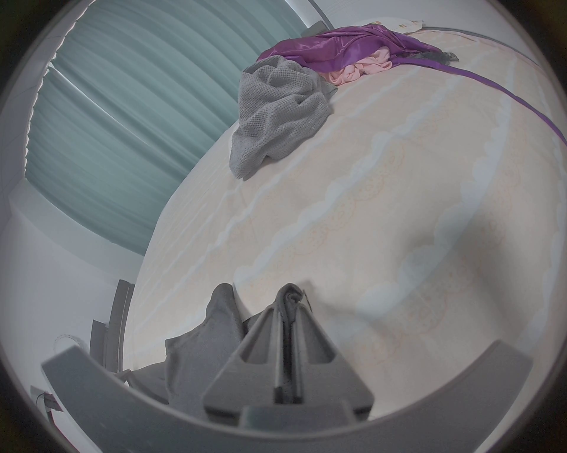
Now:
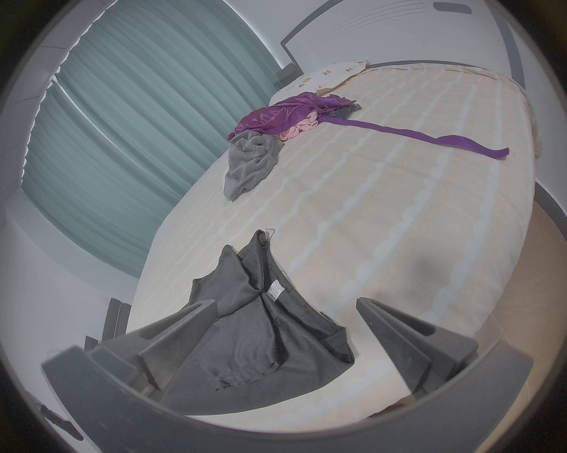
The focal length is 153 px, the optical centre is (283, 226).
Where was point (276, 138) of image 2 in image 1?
[323, 78]
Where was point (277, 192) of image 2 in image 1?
[362, 167]
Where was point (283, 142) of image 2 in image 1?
[335, 86]
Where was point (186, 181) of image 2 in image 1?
[194, 155]
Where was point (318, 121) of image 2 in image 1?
[393, 63]
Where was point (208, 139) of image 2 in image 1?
[219, 106]
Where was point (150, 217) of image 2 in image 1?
[157, 195]
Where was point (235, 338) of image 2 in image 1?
out of view
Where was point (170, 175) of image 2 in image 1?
[177, 149]
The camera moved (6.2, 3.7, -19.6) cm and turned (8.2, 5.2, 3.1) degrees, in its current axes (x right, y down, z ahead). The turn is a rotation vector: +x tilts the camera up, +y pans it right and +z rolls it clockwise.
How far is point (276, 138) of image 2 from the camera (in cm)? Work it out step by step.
Match in image 1: (323, 78)
Lens distortion: too large to triangulate
Depth by eye ~ 45.3 cm
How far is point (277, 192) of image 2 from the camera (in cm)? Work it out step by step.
Match in image 1: (362, 167)
Lens distortion: too large to triangulate
Depth by eye ~ 31.5 cm
